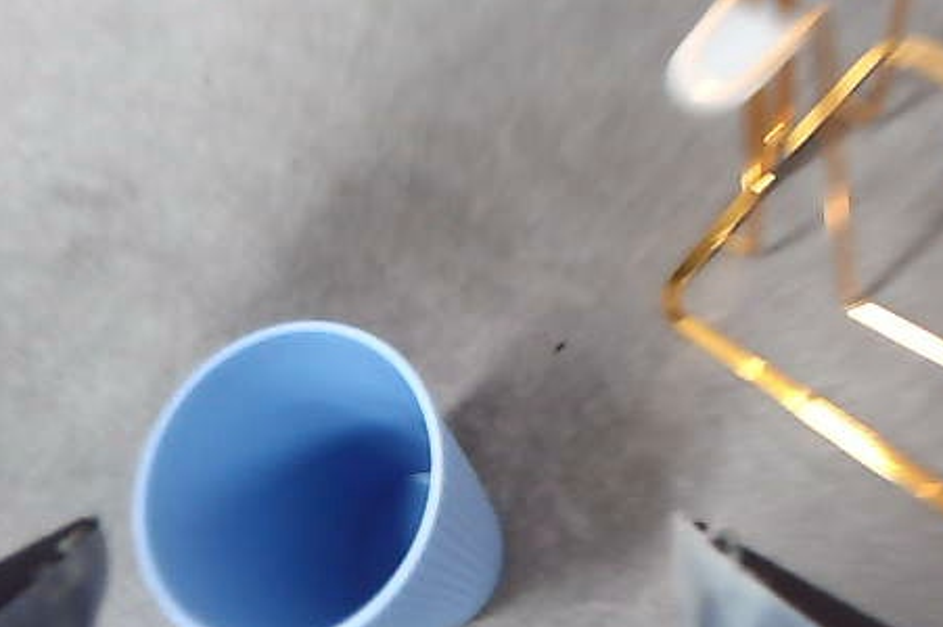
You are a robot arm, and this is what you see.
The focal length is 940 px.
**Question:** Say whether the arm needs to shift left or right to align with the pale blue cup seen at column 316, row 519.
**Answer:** Left.

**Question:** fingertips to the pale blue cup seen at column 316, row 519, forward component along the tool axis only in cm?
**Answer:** 14.9 centimetres.

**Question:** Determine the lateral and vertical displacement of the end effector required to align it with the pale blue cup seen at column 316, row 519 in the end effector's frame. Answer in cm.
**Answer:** 3.0 centimetres left and 8.5 centimetres down.

